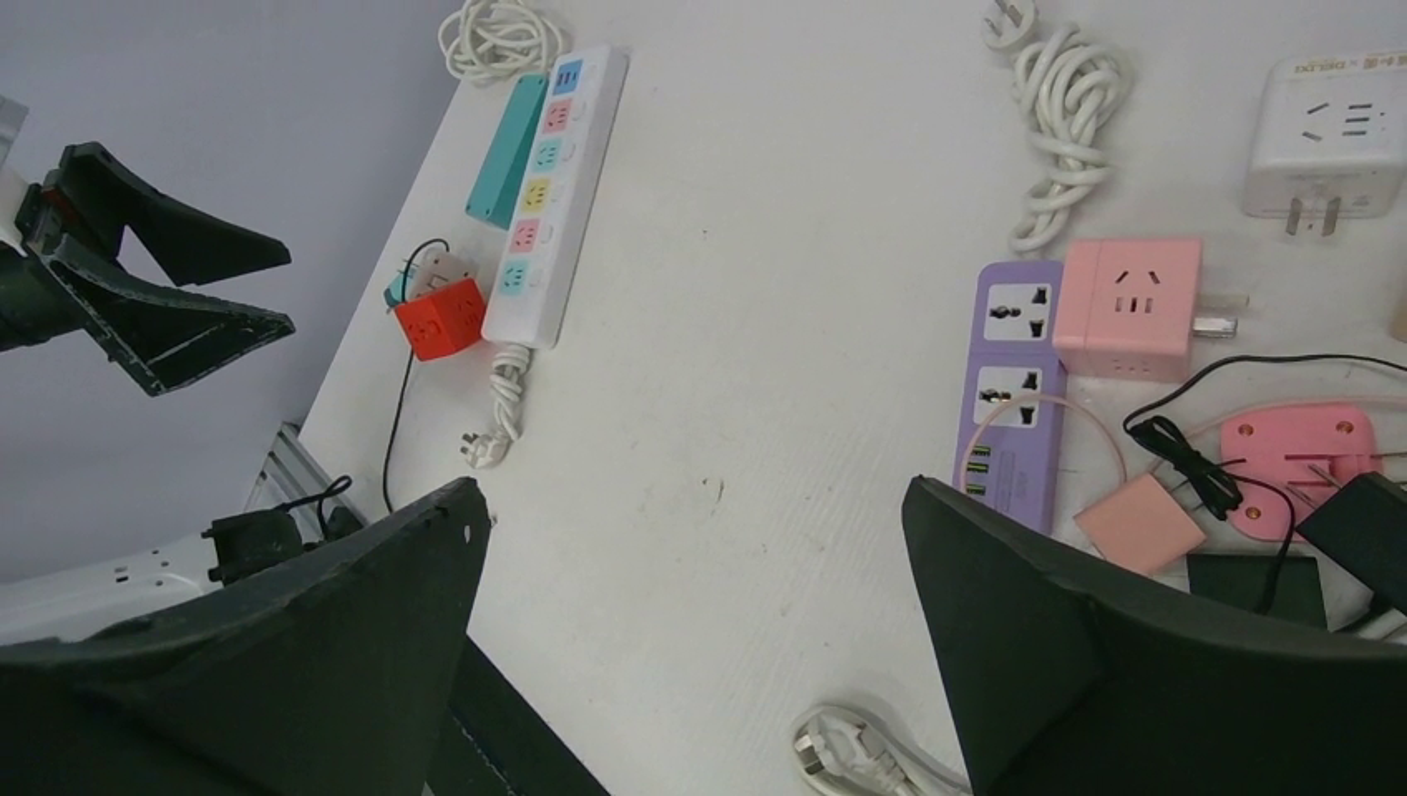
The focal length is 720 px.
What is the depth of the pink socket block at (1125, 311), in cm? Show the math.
Real size ≈ 6.9 cm
Edge pixels: (1120, 377), (1132, 241)
Apparent size = sqrt((1132 - 1120)^2 + (377 - 241)^2) = 137 px
Depth = focal length * real size / apparent size = 720 * 6.9 / 137 = 36.3 cm
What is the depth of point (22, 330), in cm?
40.4
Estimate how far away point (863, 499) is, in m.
0.458
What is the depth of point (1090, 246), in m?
0.364
